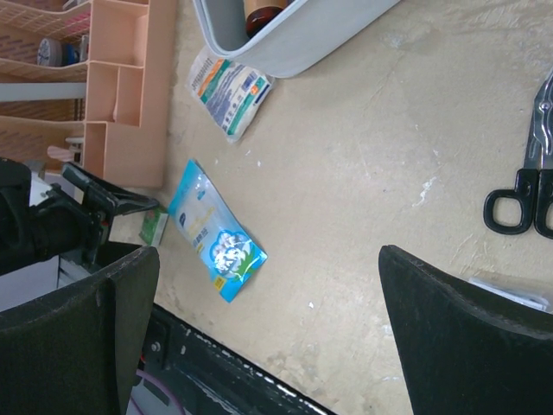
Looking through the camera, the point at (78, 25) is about 594 mm away.
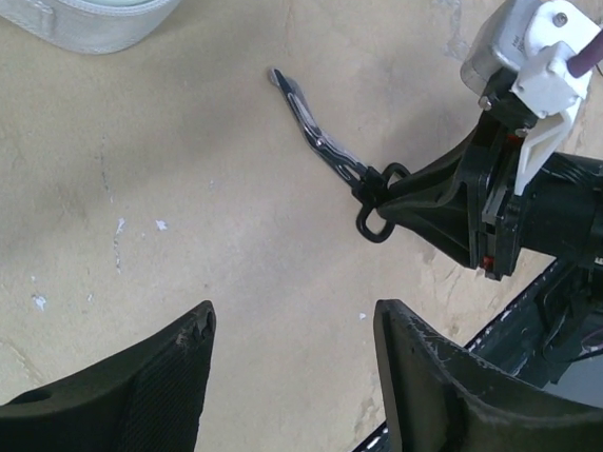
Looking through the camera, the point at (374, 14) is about 320 mm away.
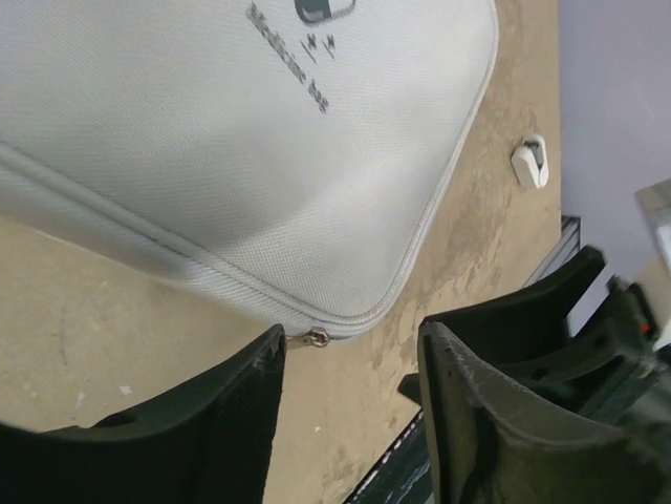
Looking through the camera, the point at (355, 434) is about 406 mm away.
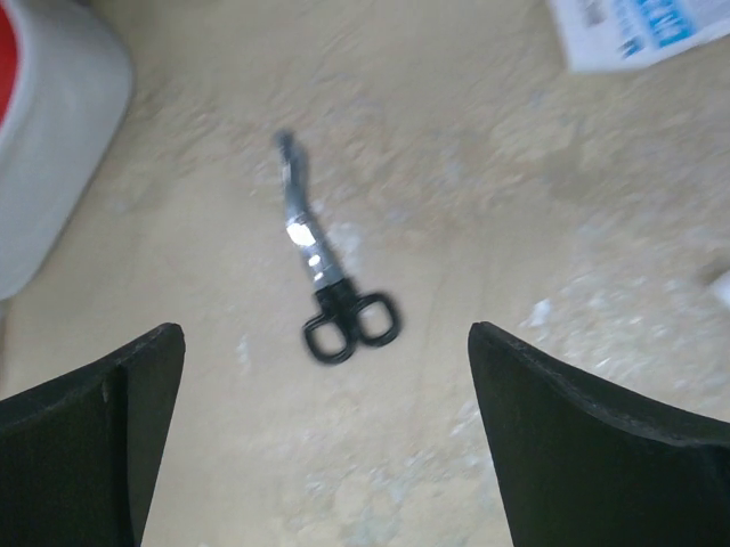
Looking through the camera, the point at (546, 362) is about 111 mm away.
